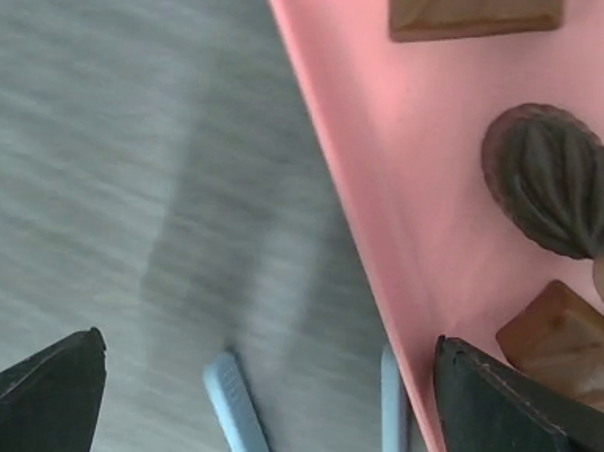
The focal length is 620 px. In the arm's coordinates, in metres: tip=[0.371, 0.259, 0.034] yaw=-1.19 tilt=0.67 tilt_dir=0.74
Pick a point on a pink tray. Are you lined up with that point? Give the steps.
Pink tray: at (402, 112)
Where the gripper would land if lowered straight down: (281, 329)
Offset right in the image ≈ 0.029 m
Offset up in the image ≈ 0.056 m
Image right, in the arm's axes = (cos(yaw), sin(yaw)) = (cos(-1.19), sin(-1.19)) = (0.372, -0.928)
Image up, in the arm's axes = (-sin(yaw), cos(yaw)) = (0.928, 0.372)
Move = offset right · image right + offset up · image up = 0.029 · (0.372, -0.928) + 0.056 · (0.928, 0.372) = (0.063, -0.006) m
New position = tip + move = (0.371, 0.259) + (0.063, -0.006) = (0.434, 0.253) m
Distance to move = √(0.063² + (-0.006)²) = 0.063 m
Lined up (within 0.02 m)? 0.063 ≥ 0.02, so no
